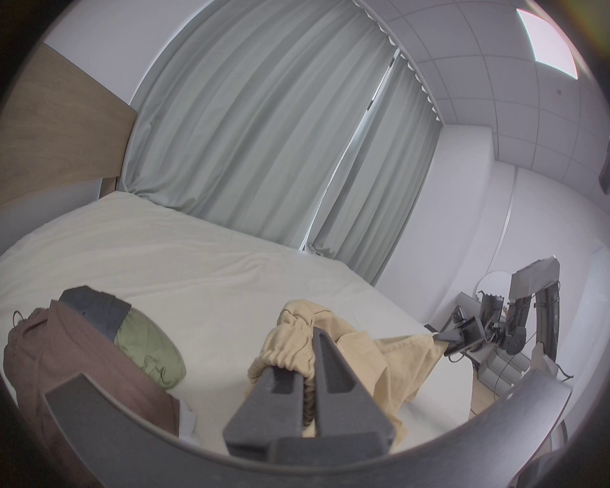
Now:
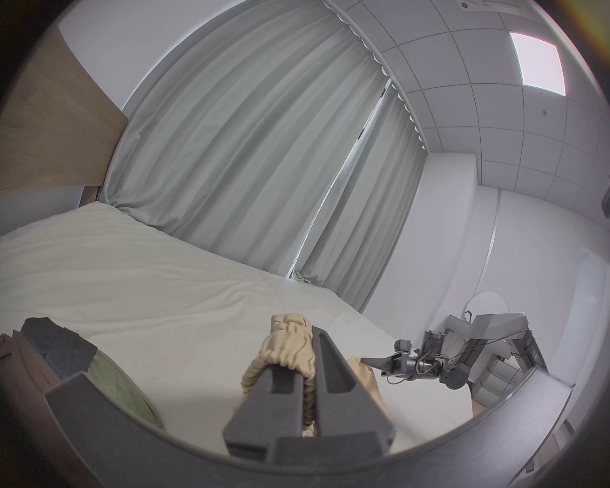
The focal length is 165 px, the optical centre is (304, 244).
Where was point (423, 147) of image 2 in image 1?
[437, 118]
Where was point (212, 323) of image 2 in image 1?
[230, 285]
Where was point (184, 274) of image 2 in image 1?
[203, 247]
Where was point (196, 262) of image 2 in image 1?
[214, 237]
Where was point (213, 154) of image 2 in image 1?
[222, 136]
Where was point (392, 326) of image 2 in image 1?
[403, 299]
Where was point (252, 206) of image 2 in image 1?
[263, 182]
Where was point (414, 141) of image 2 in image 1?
[427, 112]
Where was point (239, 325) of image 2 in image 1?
[254, 288]
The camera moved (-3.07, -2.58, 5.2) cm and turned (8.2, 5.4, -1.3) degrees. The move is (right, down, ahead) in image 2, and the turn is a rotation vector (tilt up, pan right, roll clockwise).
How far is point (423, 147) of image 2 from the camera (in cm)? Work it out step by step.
In image 1: (437, 118)
Lens distortion: too large to triangulate
Depth ≈ 201.5 cm
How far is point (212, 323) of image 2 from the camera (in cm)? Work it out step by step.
In image 1: (230, 285)
Lens distortion: too large to triangulate
Depth ≈ 39.7 cm
